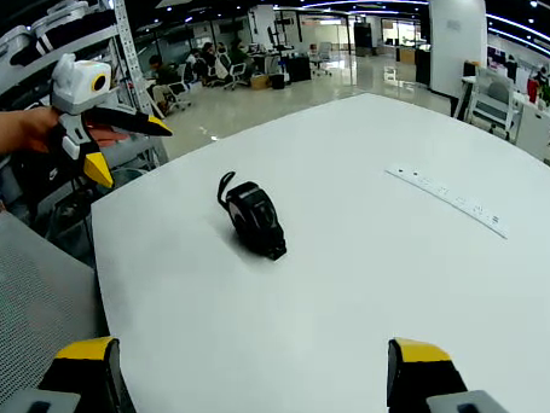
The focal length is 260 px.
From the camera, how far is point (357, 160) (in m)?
0.556

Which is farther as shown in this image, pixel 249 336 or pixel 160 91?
pixel 160 91

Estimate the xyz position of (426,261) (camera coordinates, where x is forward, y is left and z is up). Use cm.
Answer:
(31.6, -21.8, -7.4)

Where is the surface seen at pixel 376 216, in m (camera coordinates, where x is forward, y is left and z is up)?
(0.401, -0.168, -0.015)

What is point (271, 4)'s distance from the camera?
5073 millimetres

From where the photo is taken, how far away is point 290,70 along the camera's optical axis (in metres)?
4.751

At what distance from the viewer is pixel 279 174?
0.534 meters

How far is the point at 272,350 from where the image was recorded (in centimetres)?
24.6

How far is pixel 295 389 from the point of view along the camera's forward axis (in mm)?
209

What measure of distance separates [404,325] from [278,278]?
172mm

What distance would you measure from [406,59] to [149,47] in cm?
615.4

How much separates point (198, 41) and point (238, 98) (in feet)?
8.700

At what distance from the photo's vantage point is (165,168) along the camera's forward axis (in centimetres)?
63.8

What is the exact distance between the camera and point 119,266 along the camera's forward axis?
0.366m

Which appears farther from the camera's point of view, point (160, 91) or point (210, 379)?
point (160, 91)

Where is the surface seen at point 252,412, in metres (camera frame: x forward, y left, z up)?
(0.191, 0.017, -0.200)

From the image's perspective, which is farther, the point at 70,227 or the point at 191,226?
the point at 70,227

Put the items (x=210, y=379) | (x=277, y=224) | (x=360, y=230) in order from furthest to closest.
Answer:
(x=360, y=230) → (x=277, y=224) → (x=210, y=379)

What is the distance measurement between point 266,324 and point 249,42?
6798mm

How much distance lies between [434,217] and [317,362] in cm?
31.2

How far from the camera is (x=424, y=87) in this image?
14.667 feet

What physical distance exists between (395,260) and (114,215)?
1.810 feet

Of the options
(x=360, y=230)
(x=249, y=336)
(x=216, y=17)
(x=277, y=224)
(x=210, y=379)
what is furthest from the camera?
(x=216, y=17)
